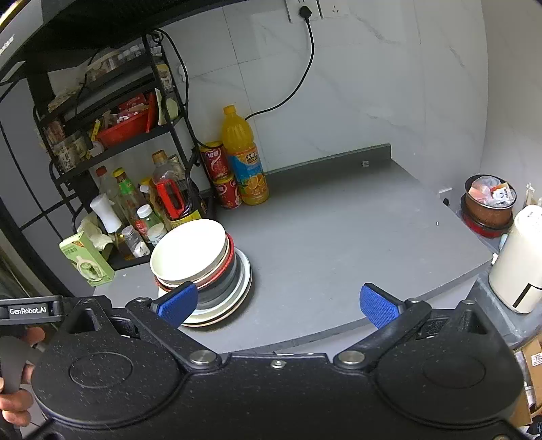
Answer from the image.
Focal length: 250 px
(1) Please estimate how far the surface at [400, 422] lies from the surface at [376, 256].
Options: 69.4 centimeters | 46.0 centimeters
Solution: 46.0 centimeters
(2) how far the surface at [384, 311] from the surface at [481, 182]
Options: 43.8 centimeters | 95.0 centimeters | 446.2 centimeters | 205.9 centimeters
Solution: 95.0 centimeters
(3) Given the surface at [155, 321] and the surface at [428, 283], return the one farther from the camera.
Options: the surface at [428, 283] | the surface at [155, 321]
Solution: the surface at [428, 283]
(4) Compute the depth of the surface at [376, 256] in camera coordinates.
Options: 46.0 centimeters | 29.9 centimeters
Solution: 46.0 centimeters
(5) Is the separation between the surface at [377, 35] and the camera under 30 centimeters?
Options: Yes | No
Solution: No
